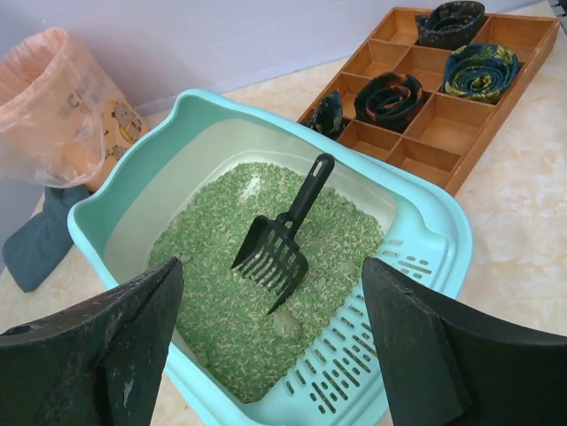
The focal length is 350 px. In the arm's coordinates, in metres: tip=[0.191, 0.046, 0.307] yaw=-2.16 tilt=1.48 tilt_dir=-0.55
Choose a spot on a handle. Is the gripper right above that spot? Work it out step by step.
Handle: at (323, 164)
Spot straight below the gripper: (362, 357)
Error right in the image ≈ -0.010 m
Error up in the image ≈ 0.194 m
Image right, in the arm's axes = (cos(yaw), sin(yaw)) = (cos(-2.16), sin(-2.16)) = (-0.556, -0.831)
Image up, in the arm's axes = (-sin(yaw), cos(yaw)) = (0.831, -0.556)
Move = error right · image right + error up · image up = -0.010 · (-0.556, -0.831) + 0.194 · (0.831, -0.556) = (0.167, -0.100) m
Target = tip + move = (0.191, 0.046) + (0.167, -0.100) = (0.358, -0.054) m
Distance to move = √(0.167² + (-0.100)²) = 0.195 m
Lined up (within 0.02 m)? 0.195 ≥ 0.02, so no
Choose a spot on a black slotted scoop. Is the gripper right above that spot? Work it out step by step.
Black slotted scoop: at (268, 256)
Spot straight below the gripper: (362, 357)
Error right in the image ≈ -0.125 m
Error up in the image ≈ 0.158 m
Image right, in the arm's axes = (cos(yaw), sin(yaw)) = (cos(-2.16), sin(-2.16)) = (-0.556, -0.831)
Image up, in the arm's axes = (-sin(yaw), cos(yaw)) = (0.831, -0.556)
Move = error right · image right + error up · image up = -0.125 · (-0.556, -0.831) + 0.158 · (0.831, -0.556) = (0.201, 0.016) m
Target = tip + move = (0.191, 0.046) + (0.201, 0.016) = (0.392, 0.062) m
Distance to move = √(0.201² + 0.016²) = 0.202 m
Lined up (within 0.02 m)? 0.202 ≥ 0.02, so no
